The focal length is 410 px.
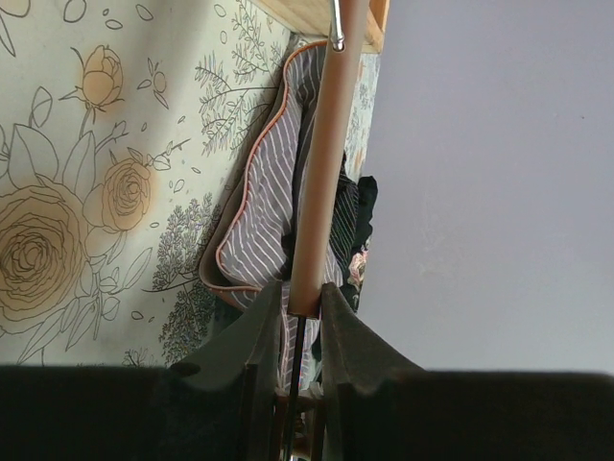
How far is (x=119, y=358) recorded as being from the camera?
0.161m

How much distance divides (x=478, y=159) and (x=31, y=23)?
32.09 inches

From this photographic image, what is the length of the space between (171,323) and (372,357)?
5.55 inches

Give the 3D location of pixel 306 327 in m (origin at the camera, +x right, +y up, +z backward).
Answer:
(0.000, -0.034, -0.147)

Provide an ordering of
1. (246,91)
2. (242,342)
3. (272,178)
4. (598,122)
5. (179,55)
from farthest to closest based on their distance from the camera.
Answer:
(598,122) → (272,178) → (246,91) → (179,55) → (242,342)

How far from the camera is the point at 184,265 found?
0.649 ft

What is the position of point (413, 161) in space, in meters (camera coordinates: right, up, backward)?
(0.214, 0.138, -0.833)

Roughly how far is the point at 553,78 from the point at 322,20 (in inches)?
27.38

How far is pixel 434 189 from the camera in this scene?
833mm

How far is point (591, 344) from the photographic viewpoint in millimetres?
814

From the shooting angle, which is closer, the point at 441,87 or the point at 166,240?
the point at 166,240

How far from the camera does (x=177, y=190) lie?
181 millimetres

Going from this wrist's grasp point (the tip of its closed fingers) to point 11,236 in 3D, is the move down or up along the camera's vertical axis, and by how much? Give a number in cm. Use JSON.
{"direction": "up", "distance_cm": 1.9}

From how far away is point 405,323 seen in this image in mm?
894

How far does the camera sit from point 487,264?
0.833 metres

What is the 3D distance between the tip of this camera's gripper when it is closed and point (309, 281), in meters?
0.008

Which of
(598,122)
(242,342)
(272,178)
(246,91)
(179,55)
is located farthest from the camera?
(598,122)

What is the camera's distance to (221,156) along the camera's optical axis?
8.45 inches

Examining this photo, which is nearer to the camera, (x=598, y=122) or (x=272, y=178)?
(x=272, y=178)

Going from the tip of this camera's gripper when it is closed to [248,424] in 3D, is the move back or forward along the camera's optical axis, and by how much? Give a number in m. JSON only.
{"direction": "back", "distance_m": 0.091}

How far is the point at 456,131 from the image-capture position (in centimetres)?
80.6

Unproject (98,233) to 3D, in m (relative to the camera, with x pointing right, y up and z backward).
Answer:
(-0.070, -0.001, -0.138)

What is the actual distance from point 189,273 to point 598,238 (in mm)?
837

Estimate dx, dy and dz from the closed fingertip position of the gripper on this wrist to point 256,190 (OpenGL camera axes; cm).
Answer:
(-2.8, 4.5, -10.0)

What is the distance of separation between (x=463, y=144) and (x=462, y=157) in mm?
24

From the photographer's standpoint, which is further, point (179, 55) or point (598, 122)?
point (598, 122)

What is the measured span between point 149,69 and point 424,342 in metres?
0.861
